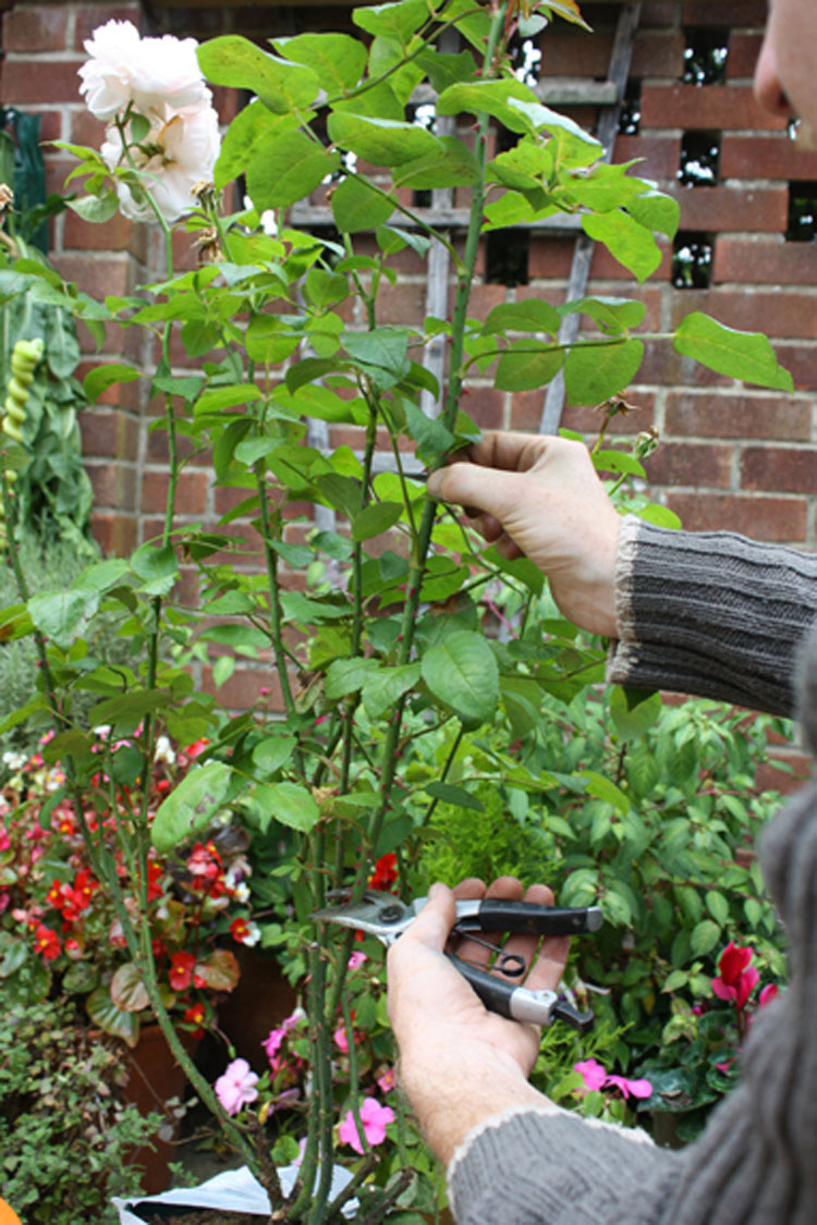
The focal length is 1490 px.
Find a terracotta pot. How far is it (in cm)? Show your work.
Location: (151, 1097)
Endpoints: (154, 1026), (155, 1195)
Apparent span = √((155 − 154)² + (1195 − 1026)²) = 169 px
True span ≈ 18.4 cm
Distance = focal length × true span / apparent span = 1490 × 18.4 / 169 = 162.2 cm
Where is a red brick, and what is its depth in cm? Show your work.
Location: (705, 108)
Endpoints: (641, 101), (784, 119)
Apparent span = √((784 − 641)² + (119 − 101)²) = 144 px
True span ≈ 20.6 cm
Distance = focal length × true span / apparent span = 1490 × 20.6 / 144 = 213.2 cm
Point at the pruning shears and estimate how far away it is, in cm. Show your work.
Location: (473, 921)
Endpoints: (316, 911), (590, 1012)
Apparent span = √((590 − 316)² + (1012 − 911)²) = 292 px
True span ≈ 19.5 cm
Distance = focal length × true span / apparent span = 1490 × 19.5 / 292 = 99.5 cm
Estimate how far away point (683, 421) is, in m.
2.124
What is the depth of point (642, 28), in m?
2.145
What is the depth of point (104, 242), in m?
2.190
